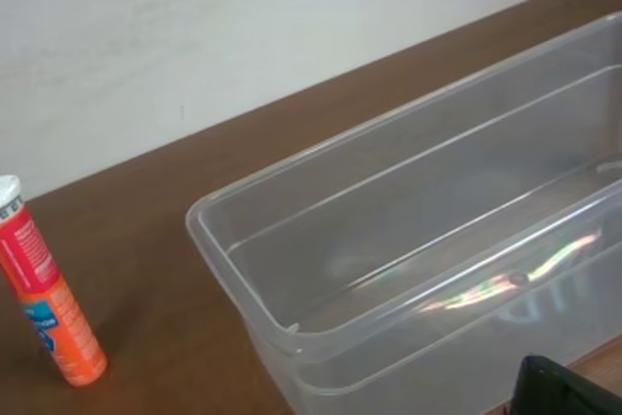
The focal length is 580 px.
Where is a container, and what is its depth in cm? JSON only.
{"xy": [458, 244], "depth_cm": 36.9}
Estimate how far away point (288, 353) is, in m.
0.20
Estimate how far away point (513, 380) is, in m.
0.26
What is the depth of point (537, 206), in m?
0.38
